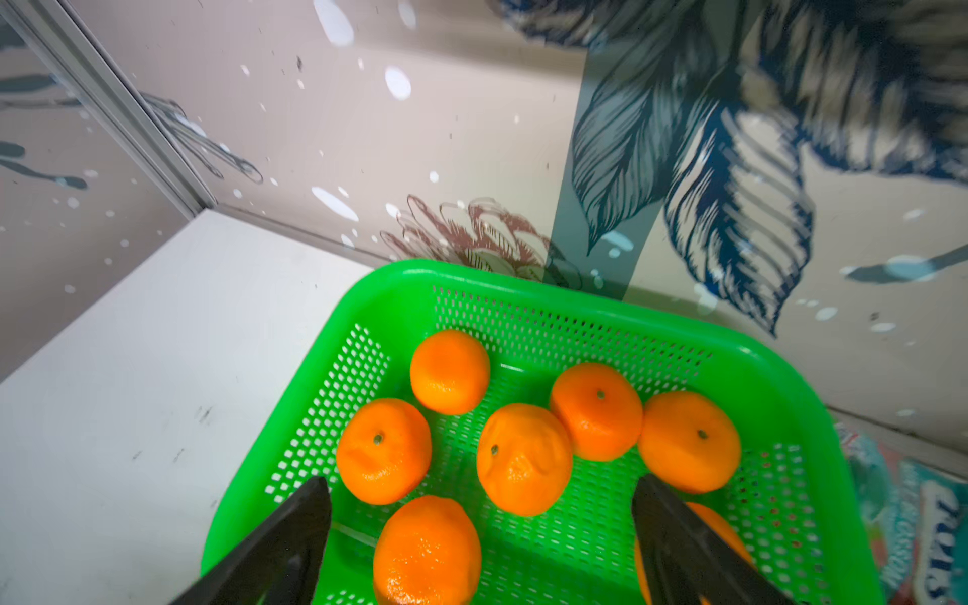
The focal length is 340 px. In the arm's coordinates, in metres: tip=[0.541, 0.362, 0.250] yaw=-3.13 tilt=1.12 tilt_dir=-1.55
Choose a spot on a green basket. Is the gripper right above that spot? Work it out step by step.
Green basket: at (556, 557)
Where the gripper would land: (490, 549)
Offset right in the image ≈ 0.052 m
Offset up in the image ≈ -0.006 m
Image right, in the arm's axes = (cos(yaw), sin(yaw)) = (cos(-3.13), sin(-3.13)) = (-1.000, -0.012)
Image up, in the arm's axes = (-sin(yaw), cos(yaw)) = (0.012, -1.000)
Move = offset right × image right + offset up × image up = 0.052 × (-1.000, -0.012) + (-0.006) × (0.012, -1.000) = (-0.052, 0.005) m
Goal = tip + move = (0.541, 0.362) + (-0.052, 0.005) = (0.489, 0.367) m
Distance to move = √((-0.052)² + 0.005²) = 0.052 m
Lined up (within 0.02 m)? 0.052 ≥ 0.02, so no
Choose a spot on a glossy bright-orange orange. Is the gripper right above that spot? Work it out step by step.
Glossy bright-orange orange: at (428, 547)
Where the gripper would land: (490, 549)
Offset right in the image ≈ -0.041 m
Offset up in the image ≈ -0.003 m
Image right, in the arm's axes = (cos(yaw), sin(yaw)) = (cos(-3.13), sin(-3.13)) = (-1.000, -0.012)
Image up, in the arm's axes = (-sin(yaw), cos(yaw)) = (0.012, -1.000)
Move = offset right × image right + offset up × image up = -0.041 × (-1.000, -0.012) + (-0.003) × (0.012, -1.000) = (0.041, 0.003) m
Goal = tip + move = (0.541, 0.362) + (0.041, 0.003) = (0.582, 0.365) m
Distance to move = √(0.041² + 0.003²) = 0.041 m
Lined up (within 0.02 m)? 0.041 ≥ 0.02, so no
